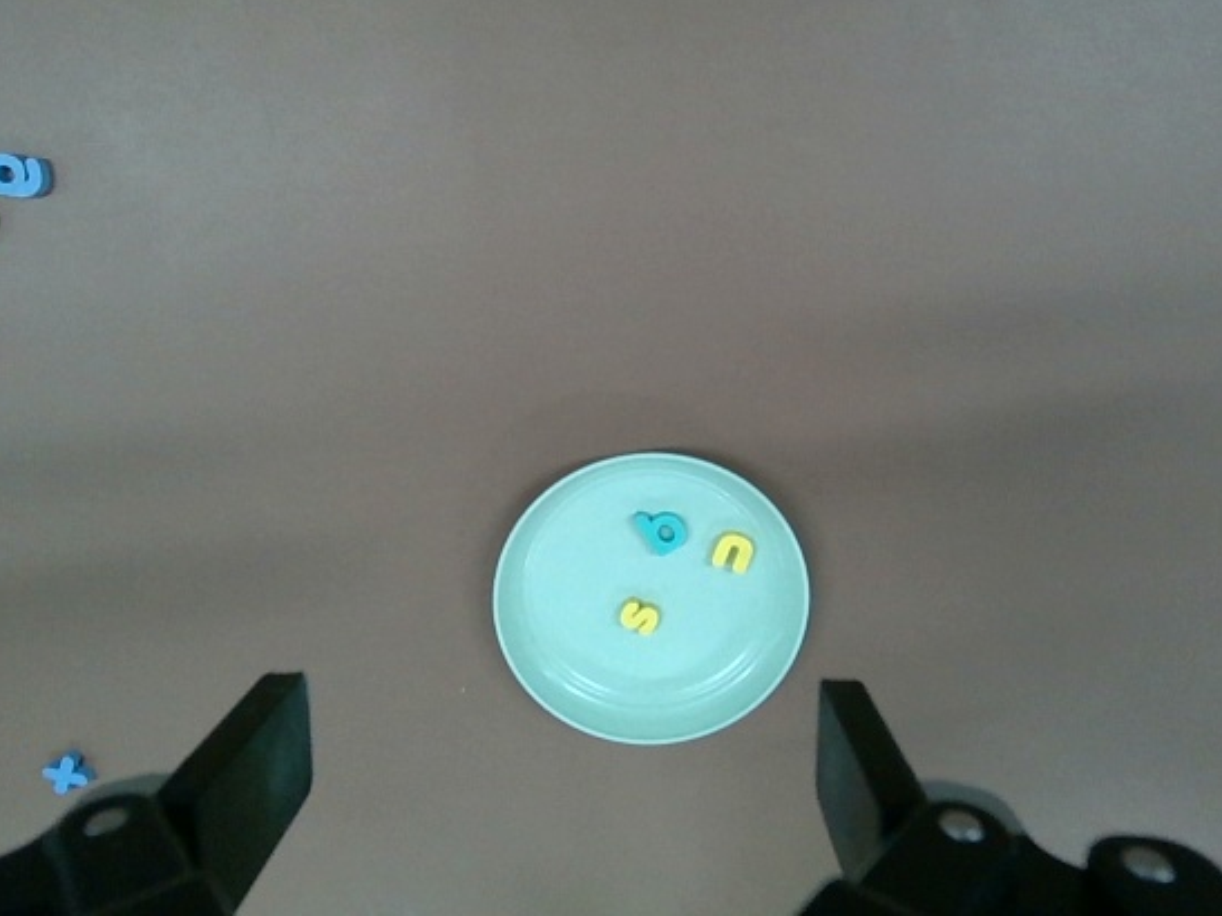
Query: Grasp planning: width of the blue plate?
Result: Approx. 19.6 cm.
Query: Give me the range from the camera to the blue plate.
Result: Approx. 56.0 cm.
